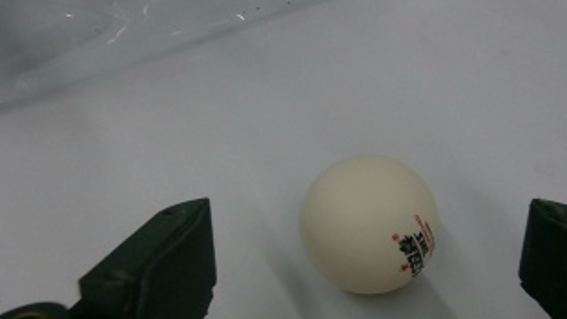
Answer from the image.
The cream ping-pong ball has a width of 3.7 cm.
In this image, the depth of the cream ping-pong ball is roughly 9.9 cm.
